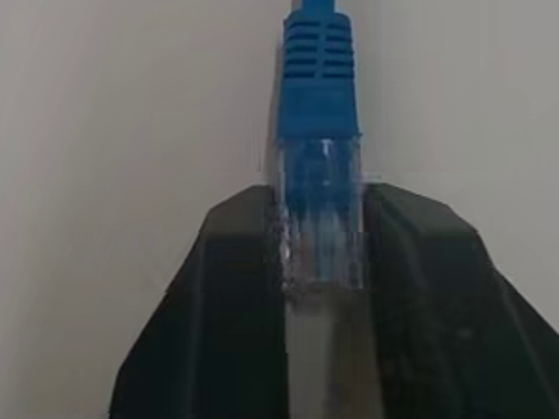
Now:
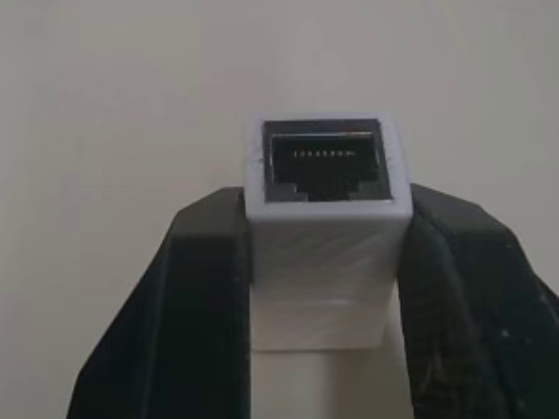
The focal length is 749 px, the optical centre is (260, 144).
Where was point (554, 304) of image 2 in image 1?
on the gripper
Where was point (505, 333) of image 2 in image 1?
on the gripper
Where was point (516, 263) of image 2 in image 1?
on the gripper
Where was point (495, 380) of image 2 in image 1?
on the gripper
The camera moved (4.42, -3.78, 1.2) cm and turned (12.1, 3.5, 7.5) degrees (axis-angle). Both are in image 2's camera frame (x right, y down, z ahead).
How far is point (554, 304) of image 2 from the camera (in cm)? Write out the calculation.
Same point in image 1: it moves with the camera, so can't triangulate
Estimated depth ~ 6.9 cm
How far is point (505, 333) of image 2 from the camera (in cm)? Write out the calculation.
Same point in image 1: it moves with the camera, so can't triangulate
Estimated depth ~ 6.5 cm
